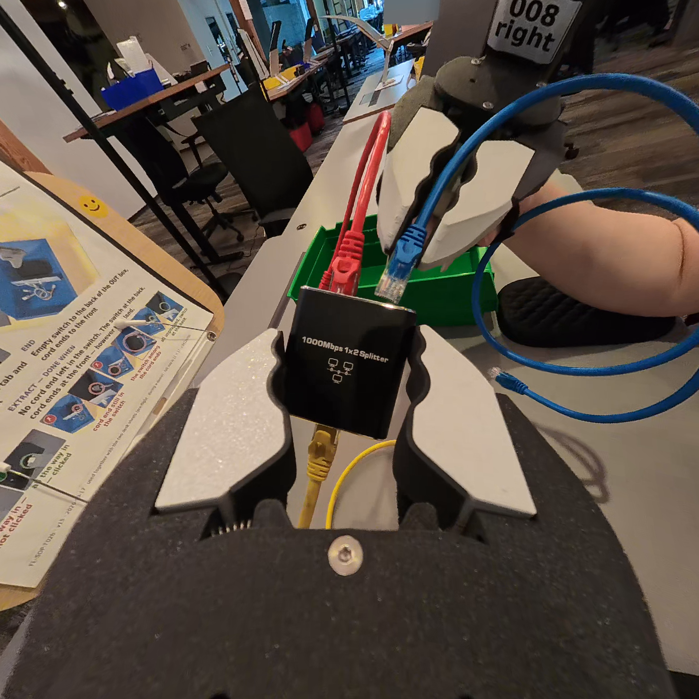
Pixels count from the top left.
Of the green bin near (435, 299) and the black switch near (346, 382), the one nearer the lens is the black switch.
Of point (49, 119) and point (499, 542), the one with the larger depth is point (49, 119).
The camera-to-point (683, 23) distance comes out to 2.52 m.
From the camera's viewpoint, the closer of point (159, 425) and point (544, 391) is point (159, 425).
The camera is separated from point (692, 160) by 1.62 m.
